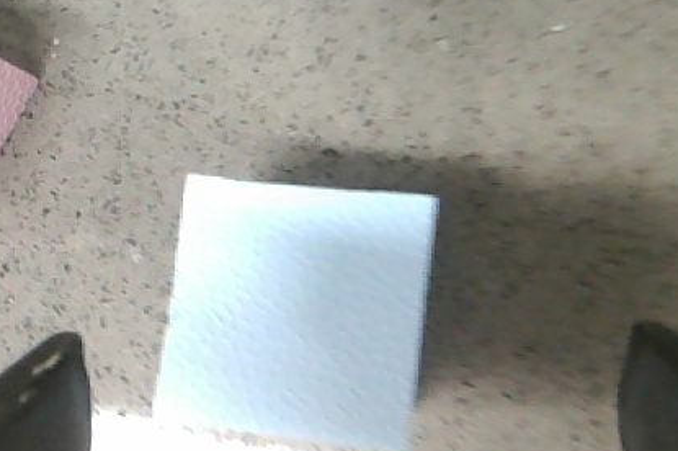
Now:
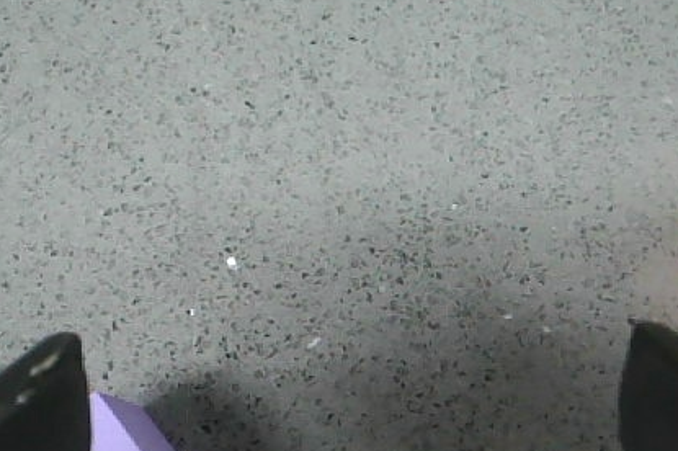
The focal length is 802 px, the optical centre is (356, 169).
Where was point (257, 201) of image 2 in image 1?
out of view
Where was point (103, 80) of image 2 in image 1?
out of view
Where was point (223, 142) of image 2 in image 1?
out of view
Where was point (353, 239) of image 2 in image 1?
out of view
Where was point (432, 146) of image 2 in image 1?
out of view
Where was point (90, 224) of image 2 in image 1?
out of view
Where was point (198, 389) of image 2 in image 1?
out of view
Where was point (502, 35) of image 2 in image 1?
out of view
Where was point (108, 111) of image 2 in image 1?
out of view
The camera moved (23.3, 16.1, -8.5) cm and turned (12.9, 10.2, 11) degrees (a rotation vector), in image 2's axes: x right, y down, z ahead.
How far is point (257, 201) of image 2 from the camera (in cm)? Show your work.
In image 1: out of view, so can't triangulate
Depth by eye ≈ 29.5 cm
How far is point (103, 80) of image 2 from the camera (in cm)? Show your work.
In image 1: out of view, so can't triangulate
Depth by eye ≈ 30.9 cm
